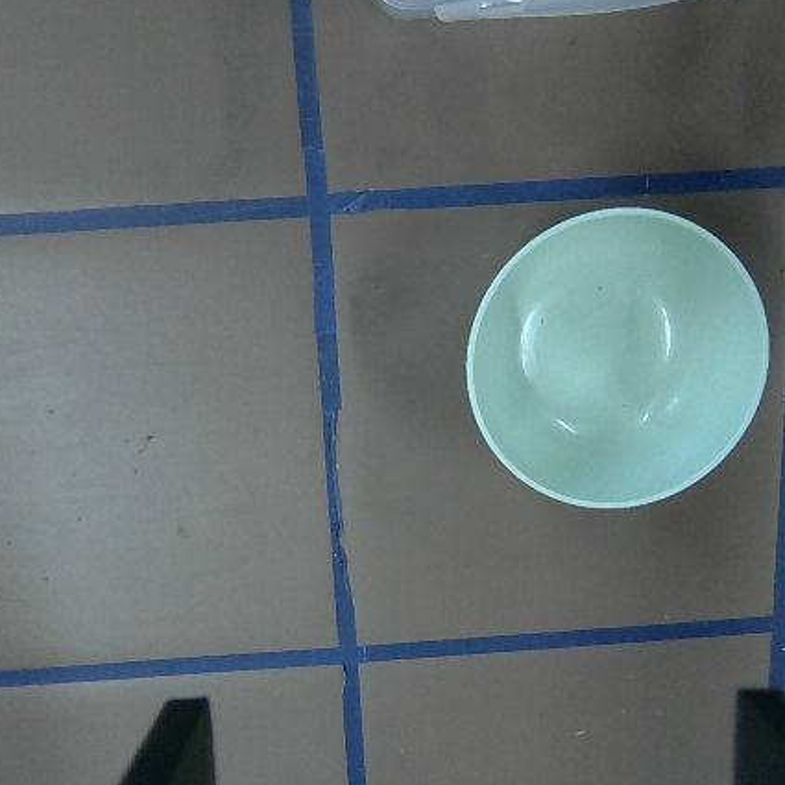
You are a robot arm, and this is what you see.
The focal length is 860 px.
What offset, measured in the gripper's frame, separates the fingertips from the green bowl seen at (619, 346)?
[1] 9.5 cm left, 5.6 cm down and 28.0 cm forward [2] 9.5 cm left, 5.6 cm up and 28.0 cm forward [3] 9.5 cm right, 5.6 cm down and 28.0 cm forward [4] 9.5 cm right, 5.6 cm up and 28.0 cm forward
Answer:
[4]
